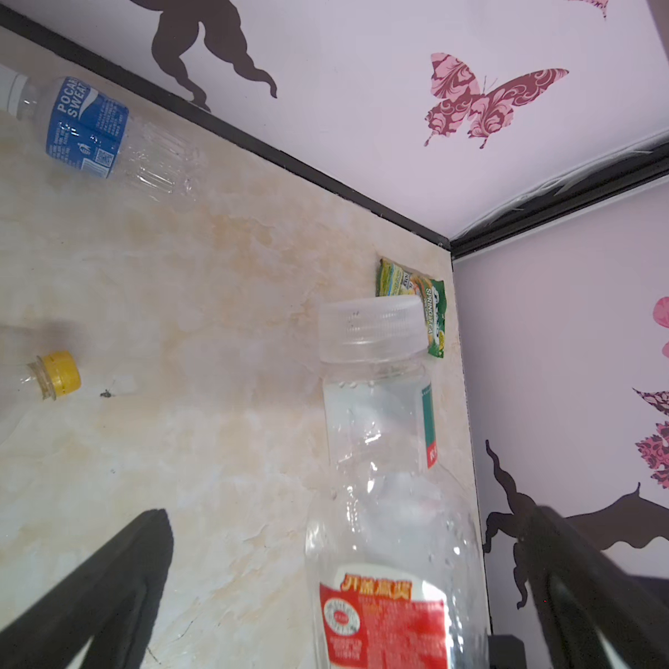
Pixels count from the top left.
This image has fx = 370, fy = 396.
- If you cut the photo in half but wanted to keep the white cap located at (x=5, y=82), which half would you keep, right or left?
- left
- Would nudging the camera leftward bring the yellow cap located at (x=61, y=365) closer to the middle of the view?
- yes
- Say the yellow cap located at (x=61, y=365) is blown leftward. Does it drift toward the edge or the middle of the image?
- the edge
